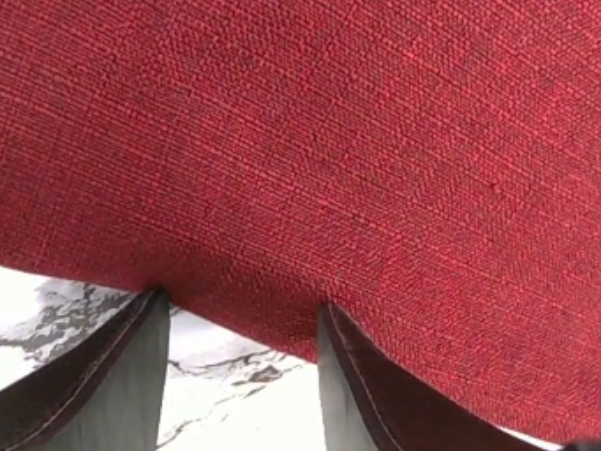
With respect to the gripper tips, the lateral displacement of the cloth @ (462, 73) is 4.7 centimeters right.
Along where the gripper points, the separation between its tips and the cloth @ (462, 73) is 3.3 centimeters.
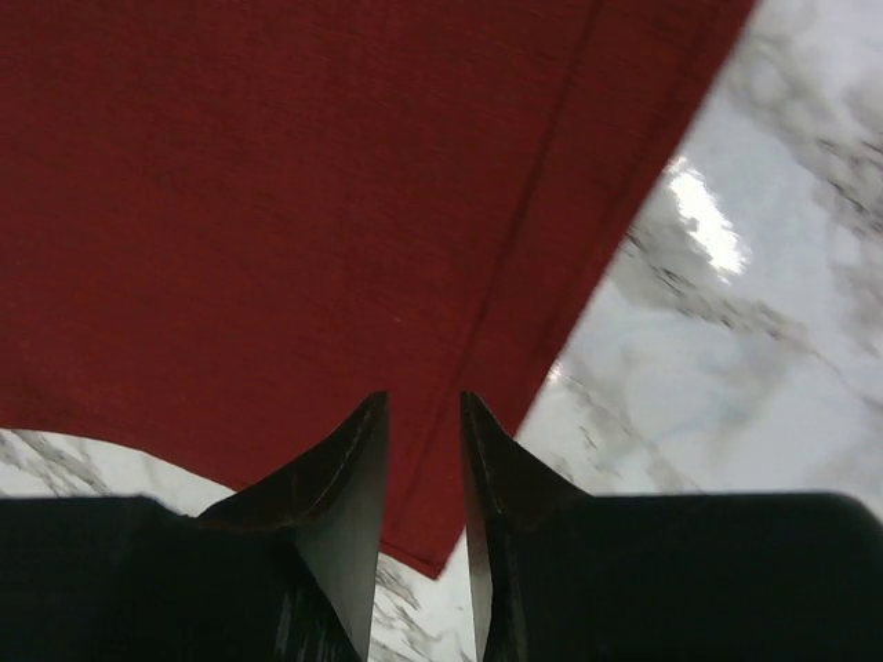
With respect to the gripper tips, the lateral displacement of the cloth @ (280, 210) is 5.2 centimeters left.
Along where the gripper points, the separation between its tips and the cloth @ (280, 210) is 7.6 centimeters.
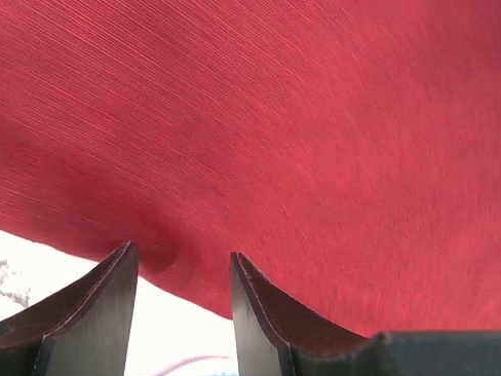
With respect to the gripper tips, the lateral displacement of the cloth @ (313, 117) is 5.8 centimeters right.
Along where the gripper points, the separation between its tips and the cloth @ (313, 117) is 6.8 centimeters.
